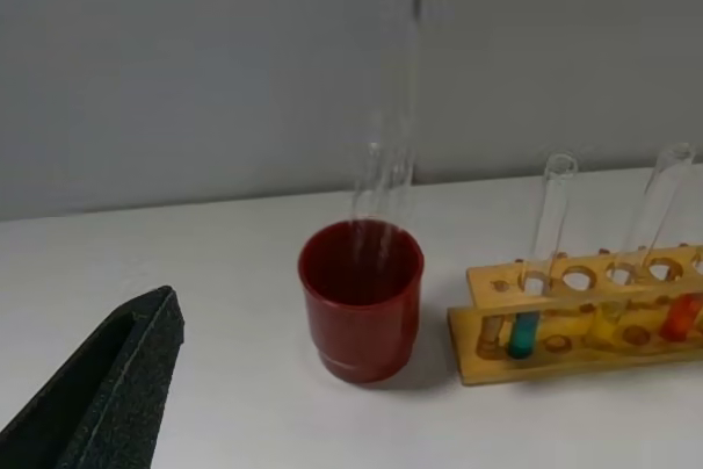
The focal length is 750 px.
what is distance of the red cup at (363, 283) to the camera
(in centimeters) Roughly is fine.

Roughly 53 cm.

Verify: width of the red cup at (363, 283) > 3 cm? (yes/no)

yes

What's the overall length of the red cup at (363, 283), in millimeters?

Estimated 110 mm.

